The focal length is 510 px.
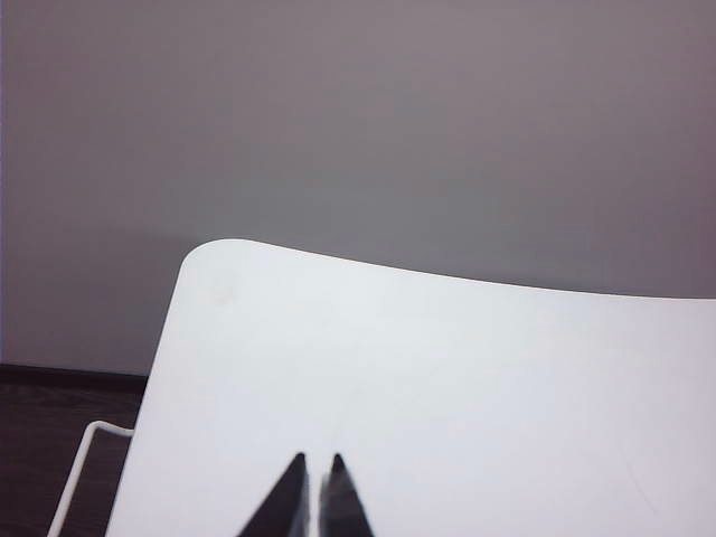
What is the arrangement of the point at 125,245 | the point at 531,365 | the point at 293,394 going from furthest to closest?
the point at 125,245, the point at 531,365, the point at 293,394

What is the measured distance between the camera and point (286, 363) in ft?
1.219

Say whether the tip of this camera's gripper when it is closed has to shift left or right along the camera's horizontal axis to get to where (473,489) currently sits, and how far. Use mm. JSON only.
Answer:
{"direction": "right", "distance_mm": 76}

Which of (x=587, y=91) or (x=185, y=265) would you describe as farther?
(x=587, y=91)

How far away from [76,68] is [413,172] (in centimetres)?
43.9

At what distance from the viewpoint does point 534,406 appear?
0.387 metres

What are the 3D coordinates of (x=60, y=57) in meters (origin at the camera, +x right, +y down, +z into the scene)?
(-0.363, -0.252, 0.604)

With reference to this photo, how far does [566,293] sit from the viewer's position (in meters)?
0.515

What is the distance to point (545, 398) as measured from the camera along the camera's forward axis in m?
0.396

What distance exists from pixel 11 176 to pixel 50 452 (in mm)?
507

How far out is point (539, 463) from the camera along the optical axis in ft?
1.140

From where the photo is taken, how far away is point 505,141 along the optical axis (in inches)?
27.20

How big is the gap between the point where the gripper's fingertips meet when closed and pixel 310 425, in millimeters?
250

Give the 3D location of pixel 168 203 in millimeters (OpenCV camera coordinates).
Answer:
(-288, -97, 738)

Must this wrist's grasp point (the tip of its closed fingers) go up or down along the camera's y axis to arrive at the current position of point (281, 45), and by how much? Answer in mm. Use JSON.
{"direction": "up", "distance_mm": 303}

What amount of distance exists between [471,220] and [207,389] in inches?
20.83

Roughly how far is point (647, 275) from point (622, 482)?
610 millimetres

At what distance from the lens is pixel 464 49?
0.614 meters

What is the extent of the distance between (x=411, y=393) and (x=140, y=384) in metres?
0.803

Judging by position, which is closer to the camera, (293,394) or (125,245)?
(293,394)

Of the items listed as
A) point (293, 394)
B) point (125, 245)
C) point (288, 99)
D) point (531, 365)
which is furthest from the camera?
point (125, 245)

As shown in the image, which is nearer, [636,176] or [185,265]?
[185,265]

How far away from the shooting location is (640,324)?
495mm

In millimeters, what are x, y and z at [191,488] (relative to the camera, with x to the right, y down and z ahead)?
(-99, 123, 288)

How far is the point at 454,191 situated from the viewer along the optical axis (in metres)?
0.738

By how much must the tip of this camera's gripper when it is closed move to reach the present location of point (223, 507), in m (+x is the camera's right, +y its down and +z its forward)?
(-0.071, 0.094, 0.189)

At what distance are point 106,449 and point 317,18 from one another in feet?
2.677
